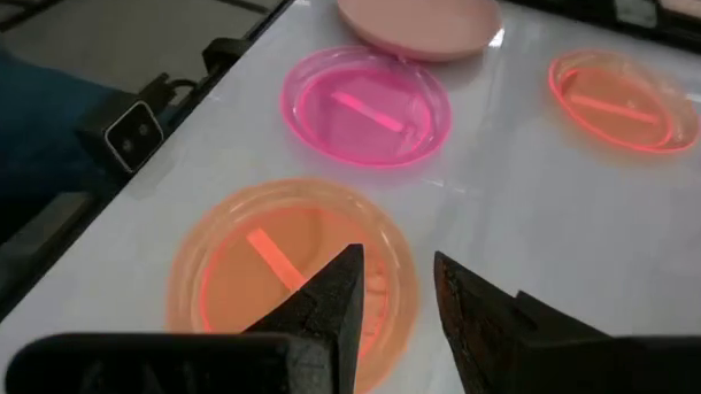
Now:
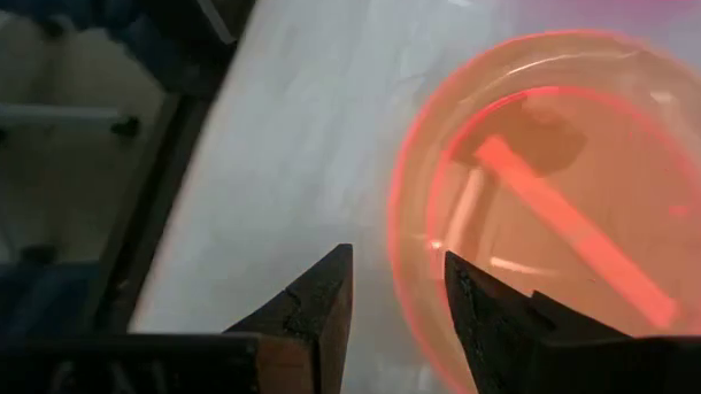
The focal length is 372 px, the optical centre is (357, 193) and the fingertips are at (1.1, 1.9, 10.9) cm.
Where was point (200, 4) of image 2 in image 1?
[110, 151]
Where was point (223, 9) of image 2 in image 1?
[127, 156]
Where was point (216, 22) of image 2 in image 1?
[120, 161]
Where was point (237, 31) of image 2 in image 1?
[135, 168]
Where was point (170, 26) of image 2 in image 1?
[98, 161]
